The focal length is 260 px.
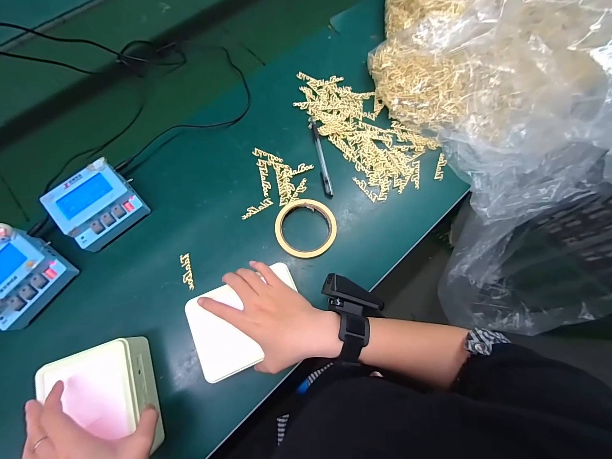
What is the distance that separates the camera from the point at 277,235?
40.8 centimetres

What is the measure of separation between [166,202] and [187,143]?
112 millimetres

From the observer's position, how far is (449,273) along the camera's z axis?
0.572 meters

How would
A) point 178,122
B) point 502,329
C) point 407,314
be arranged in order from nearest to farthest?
point 178,122
point 502,329
point 407,314

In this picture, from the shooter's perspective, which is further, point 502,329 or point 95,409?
point 502,329

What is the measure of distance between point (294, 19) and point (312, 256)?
0.520 metres

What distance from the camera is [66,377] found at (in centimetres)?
30.9

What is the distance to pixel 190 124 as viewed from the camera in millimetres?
482

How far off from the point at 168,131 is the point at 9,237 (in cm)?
26.5

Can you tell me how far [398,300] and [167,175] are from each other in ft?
3.146

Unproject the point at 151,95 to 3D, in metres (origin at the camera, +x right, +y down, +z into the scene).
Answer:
(-0.297, -0.258, 0.510)

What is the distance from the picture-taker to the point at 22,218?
423 mm

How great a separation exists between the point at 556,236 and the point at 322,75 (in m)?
0.743

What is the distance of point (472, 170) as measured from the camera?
0.443 metres

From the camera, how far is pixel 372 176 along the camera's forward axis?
1.489ft

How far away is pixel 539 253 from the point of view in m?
0.751

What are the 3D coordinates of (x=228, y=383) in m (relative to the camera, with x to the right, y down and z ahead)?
(-0.108, 0.213, 0.366)

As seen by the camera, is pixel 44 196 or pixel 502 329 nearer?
pixel 44 196

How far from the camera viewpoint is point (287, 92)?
0.506m

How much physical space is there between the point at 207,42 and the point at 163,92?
5.92 inches

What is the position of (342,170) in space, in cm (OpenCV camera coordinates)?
(6.4, -10.1, 45.6)

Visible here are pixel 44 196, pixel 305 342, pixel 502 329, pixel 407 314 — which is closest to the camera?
pixel 305 342
